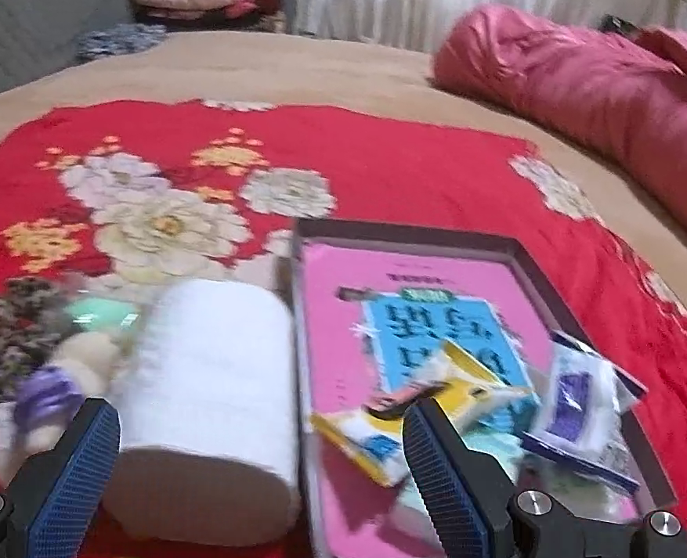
range the purple packet seen at (578, 414) to pixel (598, 490) (centimetres): 4.7
yellow packet (x, y): (464, 393)
the paper roll distance from lens (centimetres): 19.6
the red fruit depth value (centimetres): red fruit not visible
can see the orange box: no
dark tray position in the image: (406, 243)
pixel (52, 480) distance from viewpoint (centimetres): 7.4
